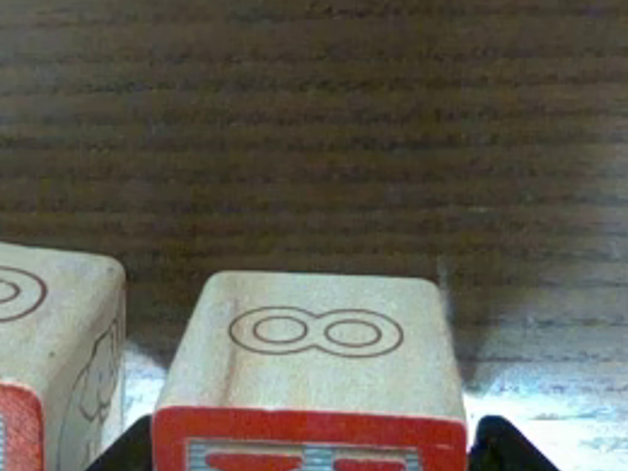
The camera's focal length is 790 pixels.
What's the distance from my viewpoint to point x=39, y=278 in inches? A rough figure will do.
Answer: 4
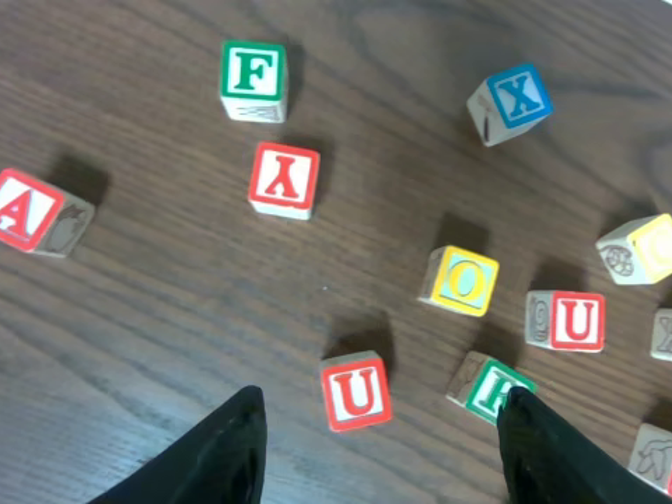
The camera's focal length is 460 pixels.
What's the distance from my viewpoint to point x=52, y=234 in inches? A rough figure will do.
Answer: 9
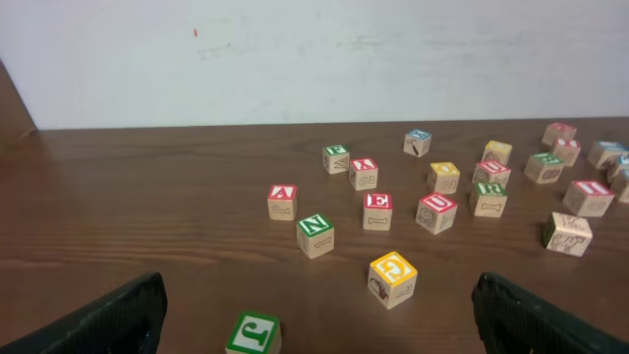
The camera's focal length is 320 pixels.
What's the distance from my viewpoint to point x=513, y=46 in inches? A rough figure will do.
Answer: 22
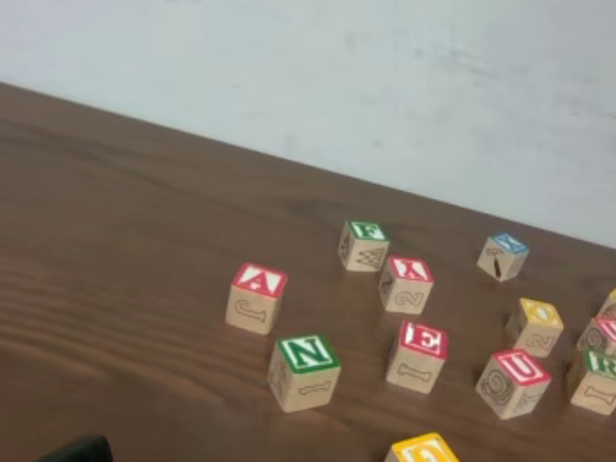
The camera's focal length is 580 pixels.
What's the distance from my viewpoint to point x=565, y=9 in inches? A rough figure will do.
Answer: 21
